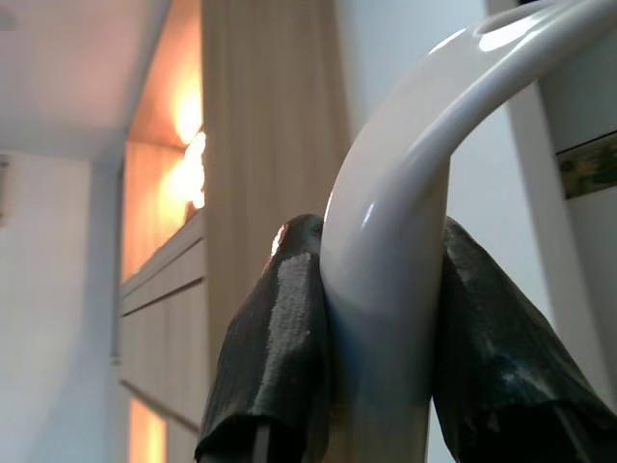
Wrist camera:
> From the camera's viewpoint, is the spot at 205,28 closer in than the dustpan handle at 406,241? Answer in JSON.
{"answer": false}
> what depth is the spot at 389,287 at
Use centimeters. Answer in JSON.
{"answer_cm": 6.0}
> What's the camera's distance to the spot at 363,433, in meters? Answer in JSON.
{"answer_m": 0.068}
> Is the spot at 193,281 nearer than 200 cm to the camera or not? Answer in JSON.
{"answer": true}
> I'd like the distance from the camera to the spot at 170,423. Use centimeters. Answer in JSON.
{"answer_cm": 94.1}
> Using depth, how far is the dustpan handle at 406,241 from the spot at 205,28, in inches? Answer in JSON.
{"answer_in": 43.3}
